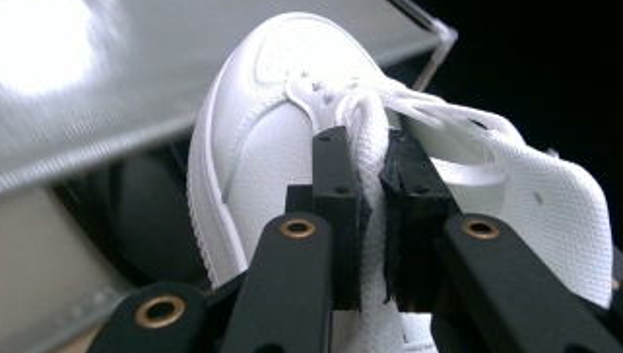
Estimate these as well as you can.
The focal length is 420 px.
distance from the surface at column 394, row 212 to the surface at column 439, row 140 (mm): 58
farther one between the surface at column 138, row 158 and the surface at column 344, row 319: surface at column 138, row 158
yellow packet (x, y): Yellow packet not visible.
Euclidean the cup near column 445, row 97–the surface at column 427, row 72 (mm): Not in frame.
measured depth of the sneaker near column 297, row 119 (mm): 156
